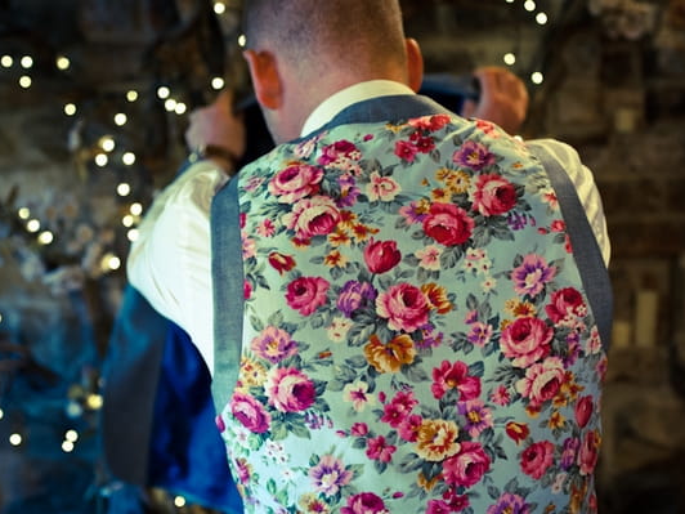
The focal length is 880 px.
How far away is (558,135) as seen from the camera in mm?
2110

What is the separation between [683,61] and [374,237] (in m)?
1.38

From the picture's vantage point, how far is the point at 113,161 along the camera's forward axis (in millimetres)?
2036

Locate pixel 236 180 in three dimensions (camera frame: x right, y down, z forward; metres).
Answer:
(-0.14, -0.10, 1.11)

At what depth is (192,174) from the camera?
1247mm

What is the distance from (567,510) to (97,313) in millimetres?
1278

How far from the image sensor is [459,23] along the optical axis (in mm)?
2016

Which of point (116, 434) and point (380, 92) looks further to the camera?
point (116, 434)

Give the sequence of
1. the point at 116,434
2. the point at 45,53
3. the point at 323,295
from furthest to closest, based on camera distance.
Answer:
the point at 45,53 > the point at 116,434 > the point at 323,295

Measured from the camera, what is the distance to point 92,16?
6.60ft

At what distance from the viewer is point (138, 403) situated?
1417 mm

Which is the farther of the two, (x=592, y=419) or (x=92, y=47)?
(x=92, y=47)

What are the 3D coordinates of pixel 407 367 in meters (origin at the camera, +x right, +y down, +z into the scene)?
(0.08, 0.13, 1.04)

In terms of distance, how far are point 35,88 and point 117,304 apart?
535 mm

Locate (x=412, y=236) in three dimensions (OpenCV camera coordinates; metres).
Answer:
(0.08, -0.02, 1.05)

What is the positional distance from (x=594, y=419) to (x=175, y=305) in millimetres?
564

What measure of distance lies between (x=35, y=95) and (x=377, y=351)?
4.36 ft

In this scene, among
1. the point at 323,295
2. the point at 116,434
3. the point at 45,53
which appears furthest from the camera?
the point at 45,53

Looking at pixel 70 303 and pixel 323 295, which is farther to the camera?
pixel 70 303

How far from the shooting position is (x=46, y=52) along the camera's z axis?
6.54 ft

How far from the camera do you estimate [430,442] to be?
1039 millimetres

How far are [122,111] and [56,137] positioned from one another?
0.18m

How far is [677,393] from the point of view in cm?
219
